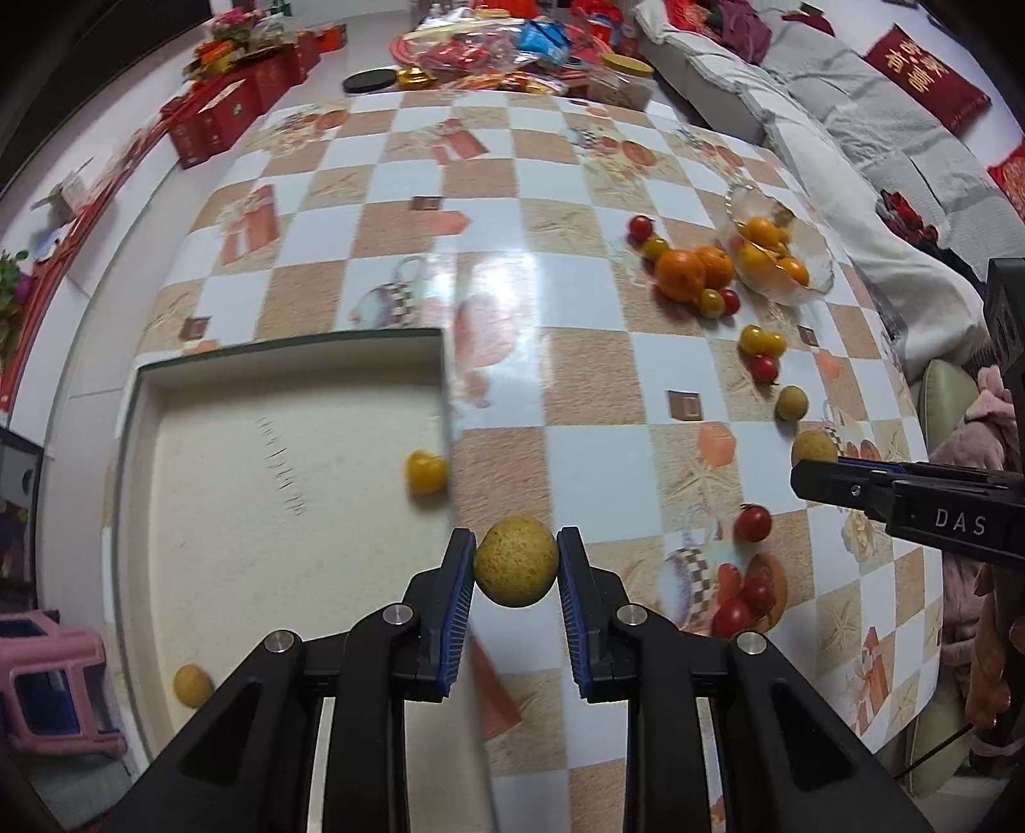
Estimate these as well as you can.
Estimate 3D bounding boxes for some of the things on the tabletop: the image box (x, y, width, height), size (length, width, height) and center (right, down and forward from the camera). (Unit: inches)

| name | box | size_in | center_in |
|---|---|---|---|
| red cherry tomato | [739, 575, 37, 42] | [0.9, 0.7, 0.7] | [5.6, 4.1, 7.3] |
| red cherry tomato | [734, 505, 38, 38] | [0.9, 0.7, 0.8] | [5.6, 2.5, 7.9] |

